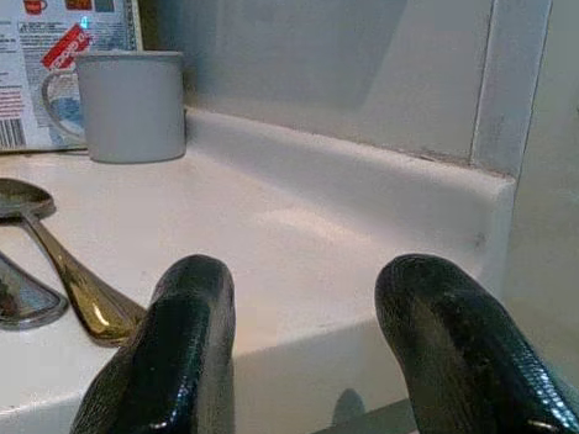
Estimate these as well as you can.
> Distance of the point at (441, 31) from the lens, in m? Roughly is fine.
Maybe 0.19 metres.
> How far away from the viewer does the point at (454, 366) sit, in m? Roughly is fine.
I'd say 0.07 metres.
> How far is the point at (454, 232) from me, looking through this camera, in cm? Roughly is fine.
Depth: 18 centimetres.
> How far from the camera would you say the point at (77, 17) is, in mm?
I'd say 411 millimetres.
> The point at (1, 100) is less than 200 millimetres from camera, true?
Nope
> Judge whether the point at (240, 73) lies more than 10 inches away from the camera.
Yep
